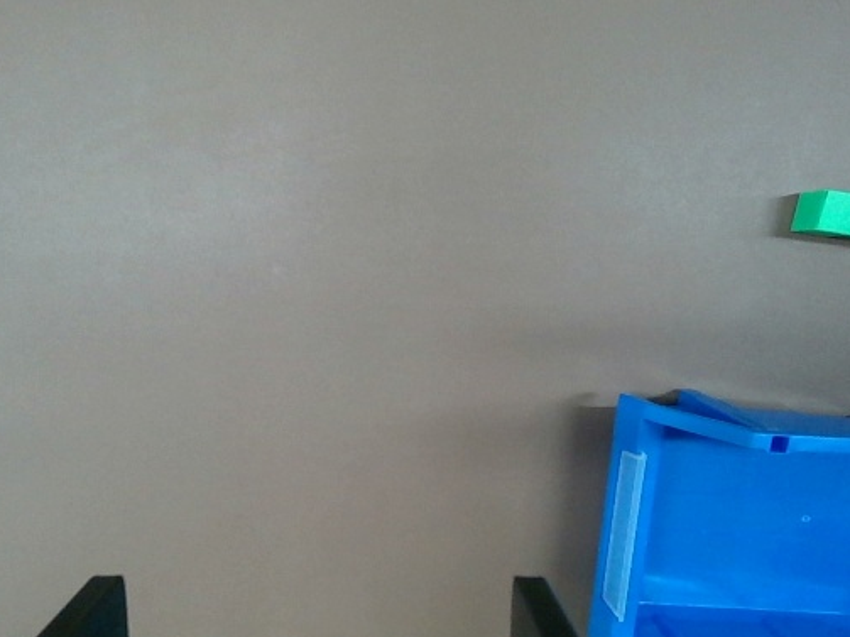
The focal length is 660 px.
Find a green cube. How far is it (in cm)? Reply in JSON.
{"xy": [823, 212], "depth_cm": 54.0}
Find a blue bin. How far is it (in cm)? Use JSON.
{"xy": [749, 555], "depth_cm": 64.2}
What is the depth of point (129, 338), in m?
0.621
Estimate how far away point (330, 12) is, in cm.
56.2
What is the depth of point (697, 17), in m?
0.555
